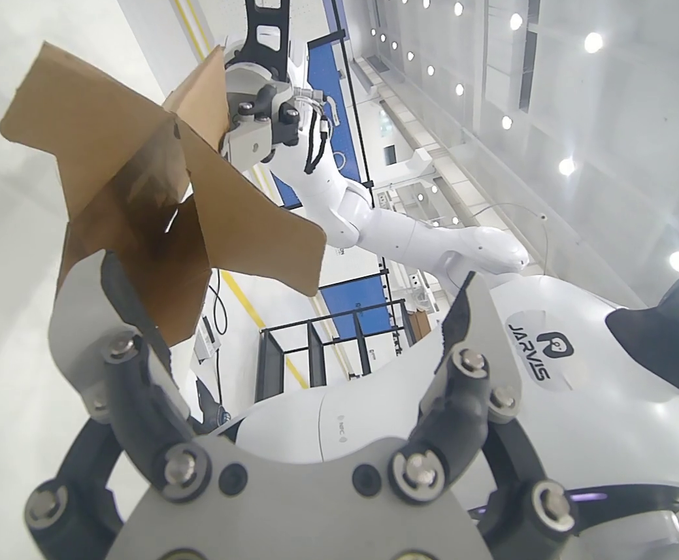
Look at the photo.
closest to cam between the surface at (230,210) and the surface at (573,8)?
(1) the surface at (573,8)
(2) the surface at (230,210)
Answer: 2
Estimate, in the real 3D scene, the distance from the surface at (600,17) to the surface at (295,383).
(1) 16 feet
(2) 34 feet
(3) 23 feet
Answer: 1
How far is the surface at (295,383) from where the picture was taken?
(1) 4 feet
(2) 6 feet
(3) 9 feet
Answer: 3
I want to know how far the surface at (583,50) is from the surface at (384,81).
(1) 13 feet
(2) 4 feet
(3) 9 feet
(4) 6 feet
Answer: 1
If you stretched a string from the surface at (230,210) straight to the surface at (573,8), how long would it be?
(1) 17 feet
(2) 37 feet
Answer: 1
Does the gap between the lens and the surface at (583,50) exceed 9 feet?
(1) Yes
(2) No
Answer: 1
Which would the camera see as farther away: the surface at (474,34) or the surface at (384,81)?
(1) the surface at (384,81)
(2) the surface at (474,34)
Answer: 1
